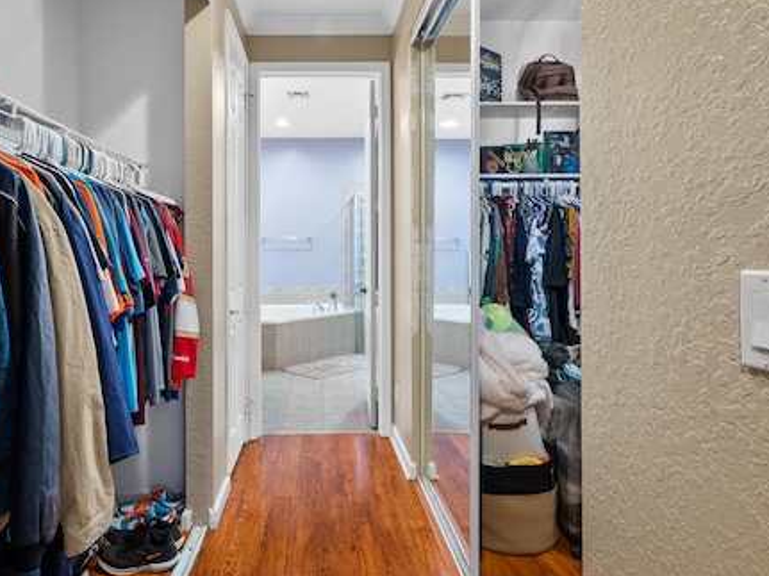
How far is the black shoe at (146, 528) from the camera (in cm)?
203.7
